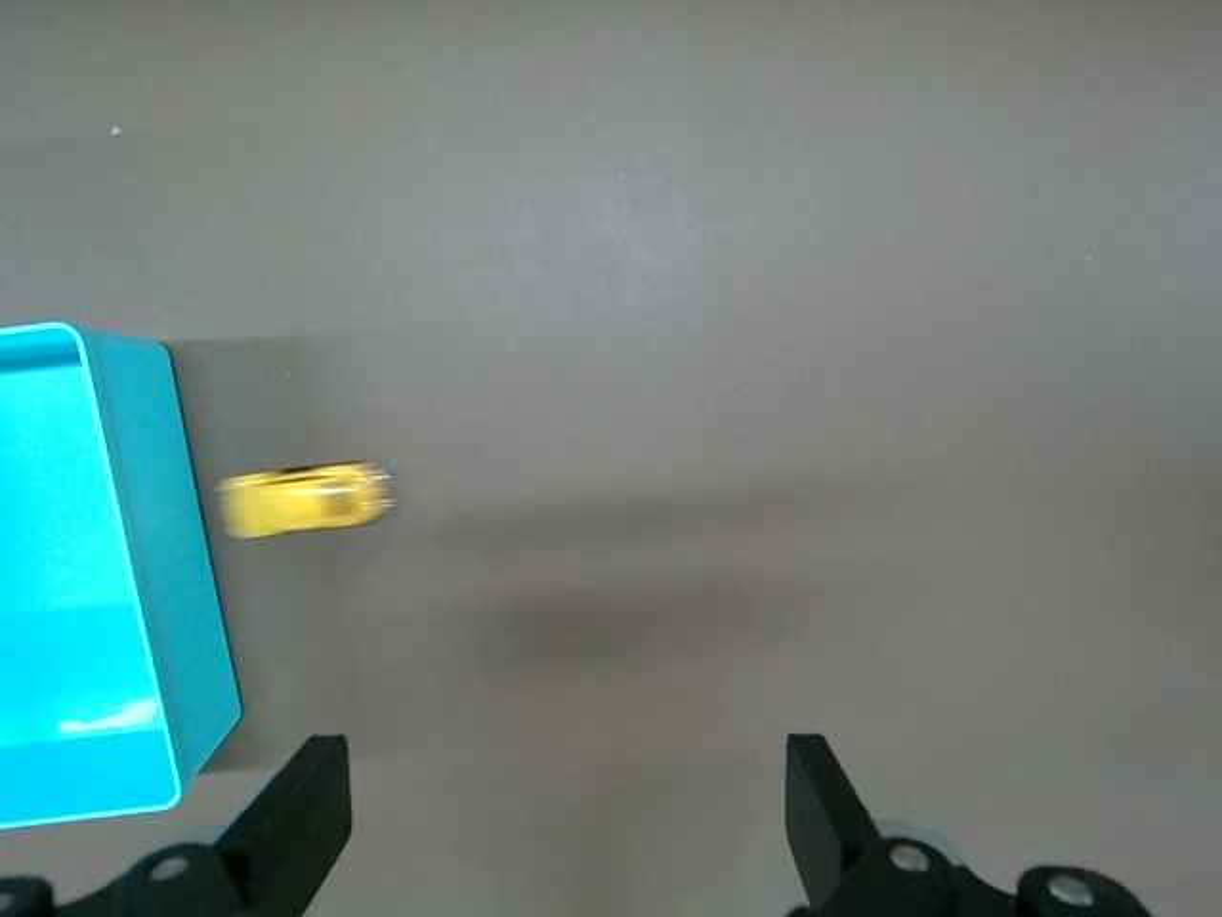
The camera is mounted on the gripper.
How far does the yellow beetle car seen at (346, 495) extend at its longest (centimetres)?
12.9 centimetres.
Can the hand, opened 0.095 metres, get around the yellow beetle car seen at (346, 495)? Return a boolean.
True
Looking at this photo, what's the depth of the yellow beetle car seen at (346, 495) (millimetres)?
549 millimetres.
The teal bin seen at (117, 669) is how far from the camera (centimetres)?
57.5 centimetres.
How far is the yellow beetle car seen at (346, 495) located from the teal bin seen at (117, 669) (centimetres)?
23.6 centimetres.
